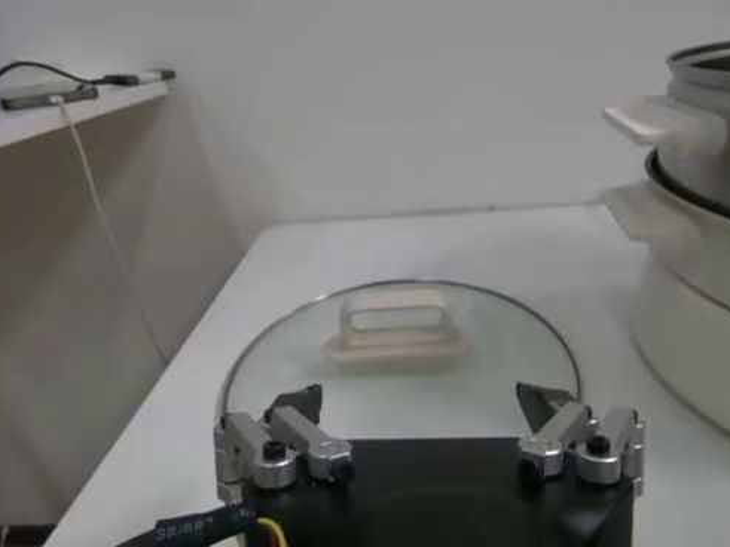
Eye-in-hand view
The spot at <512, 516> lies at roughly 13 centimeters from the camera.
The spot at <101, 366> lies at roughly 89 centimeters from the camera.
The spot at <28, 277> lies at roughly 82 centimeters from the camera.
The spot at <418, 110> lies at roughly 64 centimeters from the camera.
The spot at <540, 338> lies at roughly 41 centimeters from the camera.
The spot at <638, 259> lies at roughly 52 centimeters from the camera.
